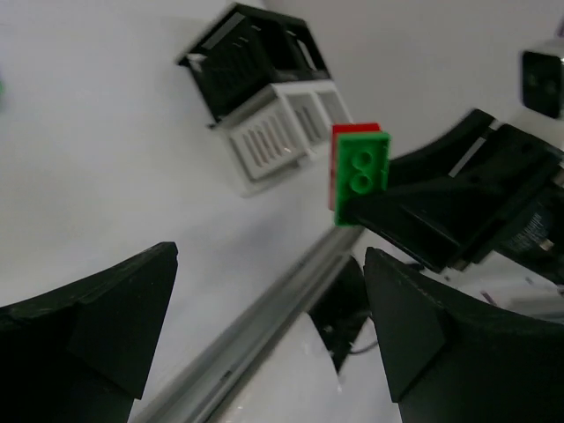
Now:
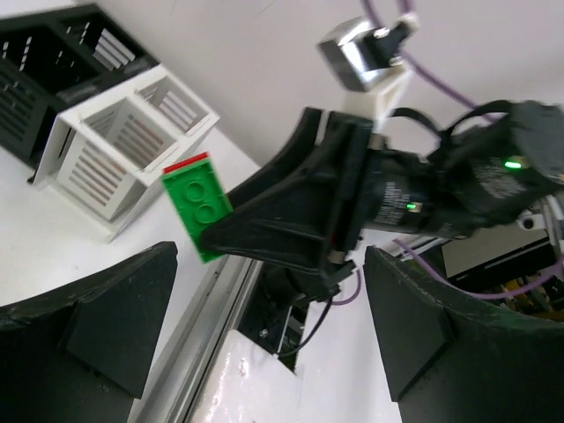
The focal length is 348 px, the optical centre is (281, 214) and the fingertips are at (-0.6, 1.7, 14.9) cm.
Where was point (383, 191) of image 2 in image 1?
[529, 221]
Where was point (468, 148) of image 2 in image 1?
out of view
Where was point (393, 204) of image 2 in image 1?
[530, 235]
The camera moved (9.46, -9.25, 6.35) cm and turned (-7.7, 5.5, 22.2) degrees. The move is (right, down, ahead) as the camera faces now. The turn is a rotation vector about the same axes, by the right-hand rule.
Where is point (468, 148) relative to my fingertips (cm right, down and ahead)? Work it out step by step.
Same point in image 1: out of view, so can't triangulate
Depth by eye ≈ 21.4 cm
Right of the camera = (x - centre x) × depth / focal length = (468 - 281) × 21.4 / 348 = 11.5 cm
Down from the camera = (y - centre y) × depth / focal length = (148 - 214) × 21.4 / 348 = -4.1 cm
From the fingertips = (right, down, depth) - fingertips = (11.5, -4.1, 21.4) - (-0.6, 1.7, 14.9) = (12.1, -5.8, 6.5) cm
Would closing now pinch that exact spot? no
